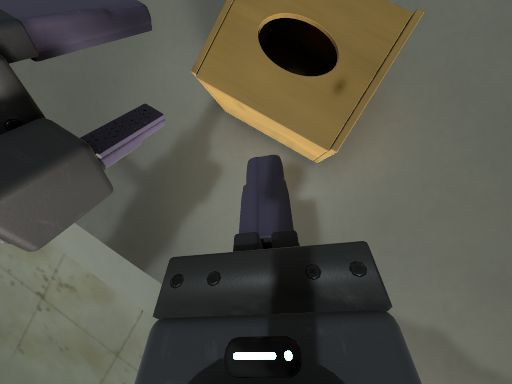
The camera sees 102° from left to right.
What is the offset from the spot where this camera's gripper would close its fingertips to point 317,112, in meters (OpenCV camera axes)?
(0.036, -0.038, 0.012)

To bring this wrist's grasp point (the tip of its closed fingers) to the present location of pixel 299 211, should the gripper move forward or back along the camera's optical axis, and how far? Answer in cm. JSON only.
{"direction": "forward", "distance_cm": 10.5}

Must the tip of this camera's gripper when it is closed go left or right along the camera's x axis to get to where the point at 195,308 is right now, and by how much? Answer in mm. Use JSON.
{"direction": "left", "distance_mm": 24}

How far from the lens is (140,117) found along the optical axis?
138 mm

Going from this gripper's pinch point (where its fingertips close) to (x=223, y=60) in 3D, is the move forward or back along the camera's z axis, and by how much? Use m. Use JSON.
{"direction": "forward", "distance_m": 0.018}

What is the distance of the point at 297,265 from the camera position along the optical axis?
65 millimetres

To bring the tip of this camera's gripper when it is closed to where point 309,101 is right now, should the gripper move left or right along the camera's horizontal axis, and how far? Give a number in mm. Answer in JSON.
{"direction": "right", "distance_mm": 30}

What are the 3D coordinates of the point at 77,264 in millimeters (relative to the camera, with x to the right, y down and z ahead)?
(-1086, 441, 1262)

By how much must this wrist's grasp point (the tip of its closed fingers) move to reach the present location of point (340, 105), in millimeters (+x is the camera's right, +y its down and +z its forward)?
(50, -42, 9)

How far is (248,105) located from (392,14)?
0.106 meters

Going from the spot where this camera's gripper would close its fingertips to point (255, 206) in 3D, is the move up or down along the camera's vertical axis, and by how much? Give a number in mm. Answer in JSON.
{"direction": "down", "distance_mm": 23}

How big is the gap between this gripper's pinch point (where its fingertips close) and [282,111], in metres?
0.044

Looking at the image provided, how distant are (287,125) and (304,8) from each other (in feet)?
0.253

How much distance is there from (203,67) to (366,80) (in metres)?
0.112

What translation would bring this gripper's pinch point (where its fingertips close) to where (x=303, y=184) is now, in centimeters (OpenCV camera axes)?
(4.7, 0.8, 10.3)

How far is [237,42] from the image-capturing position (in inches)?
5.73

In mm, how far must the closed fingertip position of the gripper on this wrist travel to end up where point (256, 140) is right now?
116

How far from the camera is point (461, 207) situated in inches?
8.32

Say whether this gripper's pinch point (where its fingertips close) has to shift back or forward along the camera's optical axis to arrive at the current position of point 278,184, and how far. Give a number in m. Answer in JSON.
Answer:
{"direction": "back", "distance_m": 0.025}

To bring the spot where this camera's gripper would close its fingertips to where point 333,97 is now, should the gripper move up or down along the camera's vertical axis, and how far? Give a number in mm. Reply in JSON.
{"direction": "up", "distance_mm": 47}
